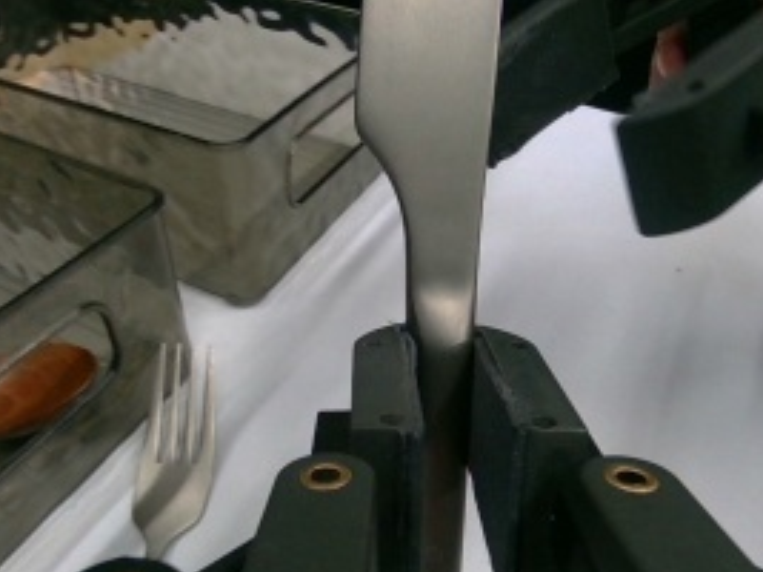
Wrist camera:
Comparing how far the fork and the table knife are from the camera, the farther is the fork.
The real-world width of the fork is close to two centimetres.
